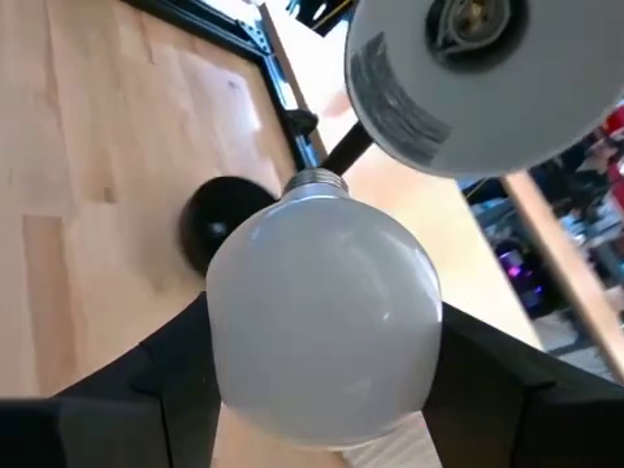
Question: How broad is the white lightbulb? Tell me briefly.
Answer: From the image, the width of the white lightbulb is estimated at 2.0 inches.

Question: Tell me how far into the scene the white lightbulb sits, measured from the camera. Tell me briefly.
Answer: The camera is separated from the white lightbulb by 3.1 inches.

